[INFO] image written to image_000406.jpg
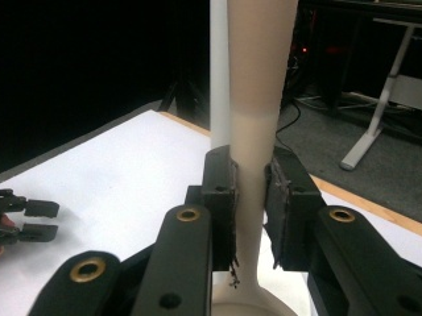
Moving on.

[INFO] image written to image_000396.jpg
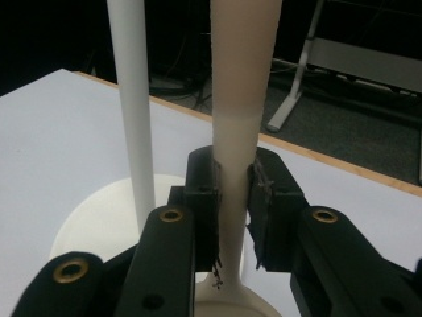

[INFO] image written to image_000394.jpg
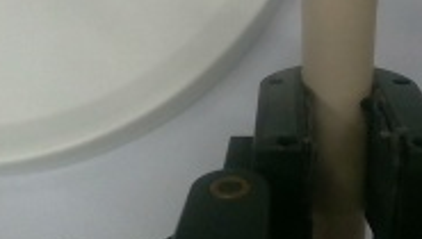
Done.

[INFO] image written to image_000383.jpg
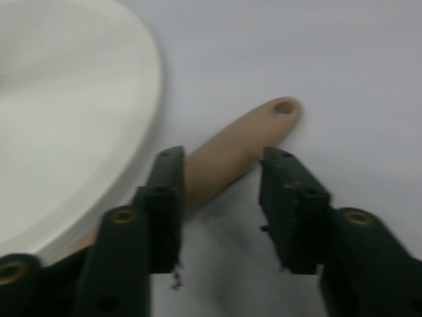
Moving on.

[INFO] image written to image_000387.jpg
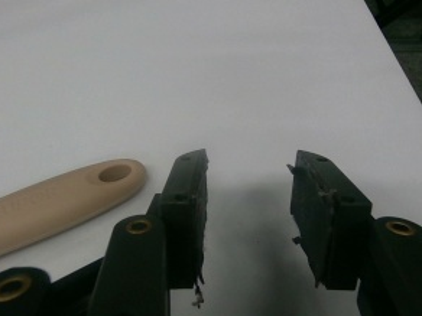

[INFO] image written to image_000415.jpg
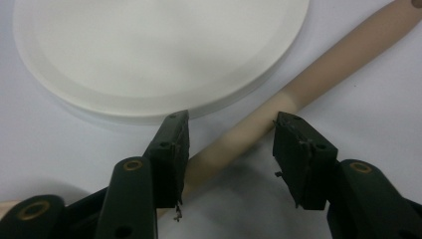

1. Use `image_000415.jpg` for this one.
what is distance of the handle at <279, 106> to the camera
9.9 cm
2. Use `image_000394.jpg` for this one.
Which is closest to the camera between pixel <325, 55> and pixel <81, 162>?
pixel <325, 55>
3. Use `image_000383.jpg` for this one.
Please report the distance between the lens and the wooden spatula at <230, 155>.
11.7 cm
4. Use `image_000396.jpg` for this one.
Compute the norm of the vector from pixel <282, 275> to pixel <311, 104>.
166.1 cm
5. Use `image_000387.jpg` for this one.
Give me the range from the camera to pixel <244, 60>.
18.3 cm
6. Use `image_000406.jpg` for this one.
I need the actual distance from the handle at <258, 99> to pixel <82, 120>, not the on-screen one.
123.2 cm
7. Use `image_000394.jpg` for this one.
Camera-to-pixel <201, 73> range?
15.2 cm
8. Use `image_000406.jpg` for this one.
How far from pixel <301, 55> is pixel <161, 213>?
187.7 cm
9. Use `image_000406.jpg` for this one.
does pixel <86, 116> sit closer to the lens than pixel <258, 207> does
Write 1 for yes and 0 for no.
0
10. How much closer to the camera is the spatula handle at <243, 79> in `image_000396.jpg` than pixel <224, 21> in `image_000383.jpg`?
12.2 cm
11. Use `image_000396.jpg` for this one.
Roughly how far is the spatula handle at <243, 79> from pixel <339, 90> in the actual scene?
208.0 cm
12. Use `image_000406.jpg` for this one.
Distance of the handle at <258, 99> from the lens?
7.5 cm
